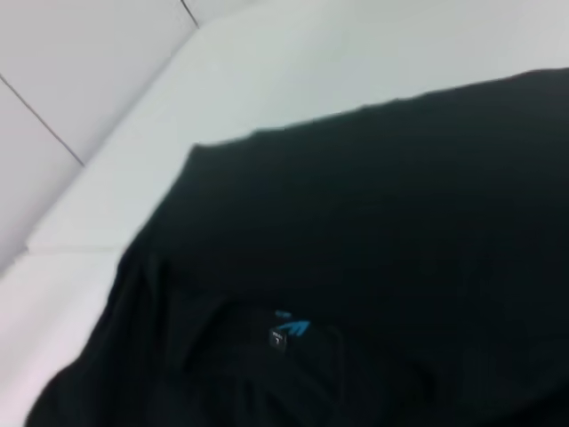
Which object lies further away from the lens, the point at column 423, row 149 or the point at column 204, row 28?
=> The point at column 204, row 28 is the farther one.
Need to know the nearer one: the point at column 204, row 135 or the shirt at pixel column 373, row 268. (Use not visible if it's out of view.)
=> The nearer one is the shirt at pixel column 373, row 268.
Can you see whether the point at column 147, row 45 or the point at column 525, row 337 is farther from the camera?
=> Farther: the point at column 147, row 45
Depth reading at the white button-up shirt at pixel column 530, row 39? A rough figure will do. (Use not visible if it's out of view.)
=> not visible
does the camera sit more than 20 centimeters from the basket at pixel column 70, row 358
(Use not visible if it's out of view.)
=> not visible
